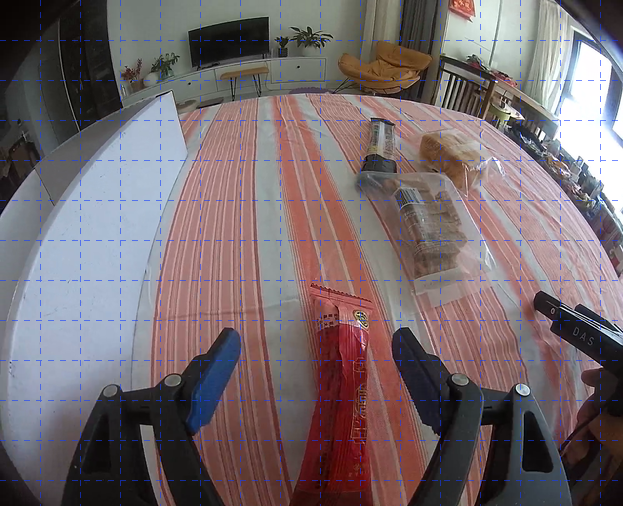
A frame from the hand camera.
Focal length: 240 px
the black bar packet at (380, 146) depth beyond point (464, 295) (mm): 100
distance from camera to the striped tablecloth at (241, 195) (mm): 220
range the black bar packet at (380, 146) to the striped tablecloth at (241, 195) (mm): 177
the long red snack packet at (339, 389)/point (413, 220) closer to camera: long red snack packet at (339, 389)
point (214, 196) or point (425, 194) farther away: point (214, 196)
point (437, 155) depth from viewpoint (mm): 226
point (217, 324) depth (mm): 146
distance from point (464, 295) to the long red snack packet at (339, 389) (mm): 126
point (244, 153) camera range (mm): 269
